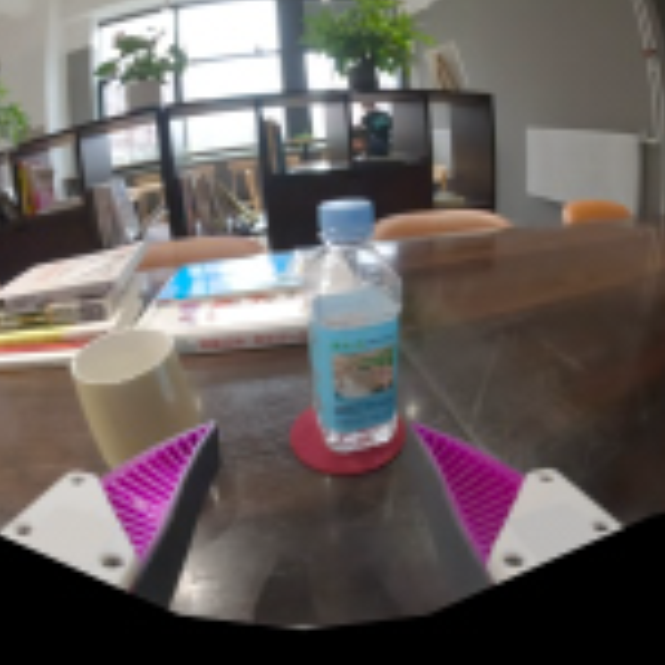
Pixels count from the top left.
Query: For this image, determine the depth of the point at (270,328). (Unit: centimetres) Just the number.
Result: 42.4
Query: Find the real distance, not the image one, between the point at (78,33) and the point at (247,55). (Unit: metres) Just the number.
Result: 3.011
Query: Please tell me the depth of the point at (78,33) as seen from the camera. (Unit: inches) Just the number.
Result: 148.3
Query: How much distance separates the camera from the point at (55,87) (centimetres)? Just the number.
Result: 382.4
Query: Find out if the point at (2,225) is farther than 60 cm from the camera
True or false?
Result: True
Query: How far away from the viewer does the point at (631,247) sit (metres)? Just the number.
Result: 0.675
